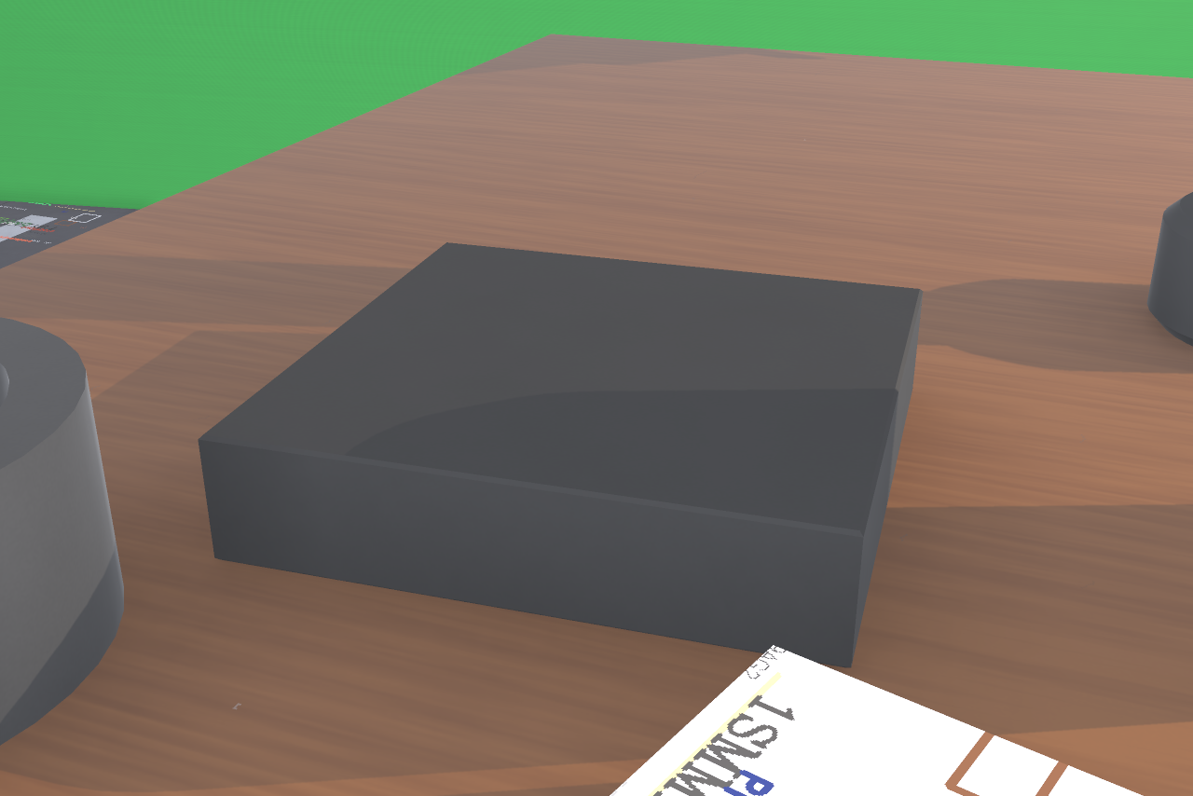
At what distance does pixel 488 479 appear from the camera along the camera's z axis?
256 millimetres

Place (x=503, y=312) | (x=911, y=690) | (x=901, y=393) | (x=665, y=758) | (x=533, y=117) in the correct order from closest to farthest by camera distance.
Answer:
(x=665, y=758)
(x=911, y=690)
(x=901, y=393)
(x=503, y=312)
(x=533, y=117)

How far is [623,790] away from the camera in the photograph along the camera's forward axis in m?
0.183

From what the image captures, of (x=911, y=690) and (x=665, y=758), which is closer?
(x=665, y=758)

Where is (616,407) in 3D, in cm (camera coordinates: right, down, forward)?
(0.4, 0.2, 28.3)

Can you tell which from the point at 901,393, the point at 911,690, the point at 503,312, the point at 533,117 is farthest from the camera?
the point at 533,117

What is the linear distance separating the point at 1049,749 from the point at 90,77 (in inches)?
128.80

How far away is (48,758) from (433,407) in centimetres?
9.9

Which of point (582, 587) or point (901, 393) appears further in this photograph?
point (901, 393)

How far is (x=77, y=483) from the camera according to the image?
241mm

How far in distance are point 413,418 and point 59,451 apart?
0.072 m

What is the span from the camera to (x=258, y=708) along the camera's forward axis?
0.785ft

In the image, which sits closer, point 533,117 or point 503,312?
point 503,312

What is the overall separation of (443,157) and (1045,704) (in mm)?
400

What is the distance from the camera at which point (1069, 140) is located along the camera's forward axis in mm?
602

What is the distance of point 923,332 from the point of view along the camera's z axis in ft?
1.307

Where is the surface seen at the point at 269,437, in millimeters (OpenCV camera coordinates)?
(-65, 8, 271)

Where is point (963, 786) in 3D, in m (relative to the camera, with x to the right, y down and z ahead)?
(0.050, 0.052, 0.183)

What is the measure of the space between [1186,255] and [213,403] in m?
0.270

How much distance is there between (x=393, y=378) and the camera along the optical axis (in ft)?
0.974

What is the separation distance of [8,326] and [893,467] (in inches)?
7.59

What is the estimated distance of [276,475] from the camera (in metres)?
0.270

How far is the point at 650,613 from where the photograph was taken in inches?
10.12
